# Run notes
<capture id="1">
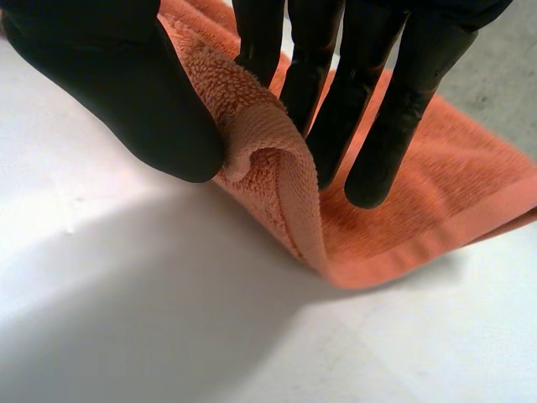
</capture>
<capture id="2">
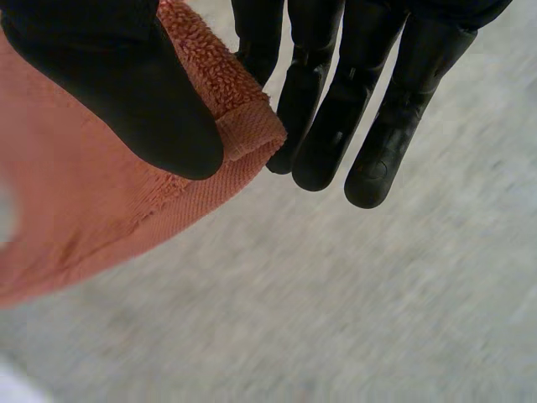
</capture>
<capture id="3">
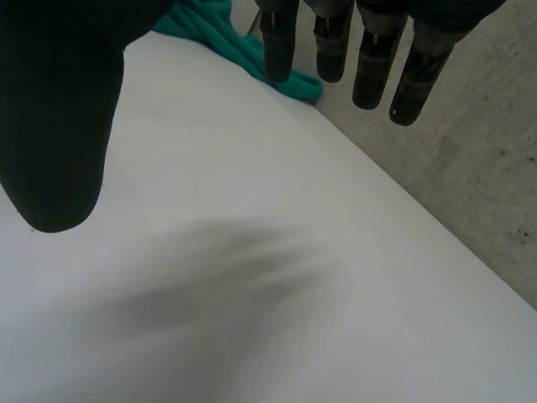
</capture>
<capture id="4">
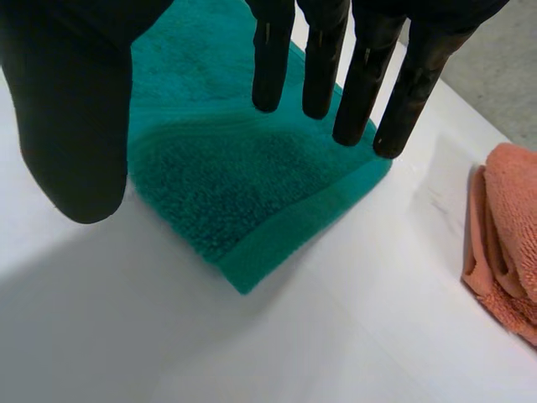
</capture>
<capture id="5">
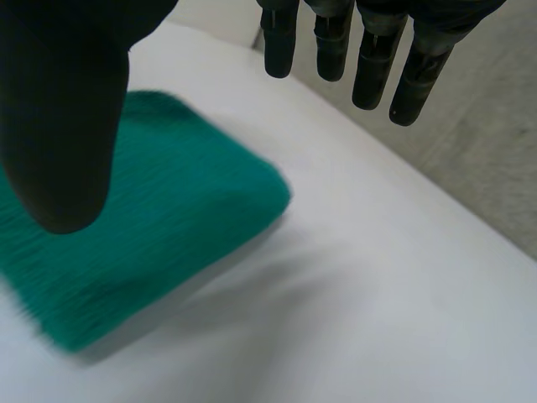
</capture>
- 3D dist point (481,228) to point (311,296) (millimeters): 455
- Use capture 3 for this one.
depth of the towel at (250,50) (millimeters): 680
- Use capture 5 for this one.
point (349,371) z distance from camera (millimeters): 218
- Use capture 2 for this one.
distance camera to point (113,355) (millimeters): 521
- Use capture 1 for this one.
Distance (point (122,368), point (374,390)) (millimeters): 100
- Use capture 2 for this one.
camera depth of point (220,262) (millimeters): 551
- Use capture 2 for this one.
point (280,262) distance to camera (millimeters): 564
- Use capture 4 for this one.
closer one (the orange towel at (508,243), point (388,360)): point (388,360)
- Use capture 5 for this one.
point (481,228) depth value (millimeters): 565
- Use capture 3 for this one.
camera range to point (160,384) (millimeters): 152
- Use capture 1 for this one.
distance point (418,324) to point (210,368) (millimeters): 121
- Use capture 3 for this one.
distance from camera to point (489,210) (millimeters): 552
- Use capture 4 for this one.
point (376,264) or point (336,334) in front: point (336,334)
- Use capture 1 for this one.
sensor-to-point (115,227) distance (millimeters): 135
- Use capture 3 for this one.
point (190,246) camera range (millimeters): 229
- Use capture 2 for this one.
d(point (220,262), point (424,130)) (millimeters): 442
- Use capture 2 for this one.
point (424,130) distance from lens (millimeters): 614
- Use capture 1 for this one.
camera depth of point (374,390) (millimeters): 136
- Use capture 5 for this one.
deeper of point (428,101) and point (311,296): point (428,101)
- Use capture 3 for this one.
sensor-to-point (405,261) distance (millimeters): 388
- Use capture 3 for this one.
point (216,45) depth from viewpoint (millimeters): 642
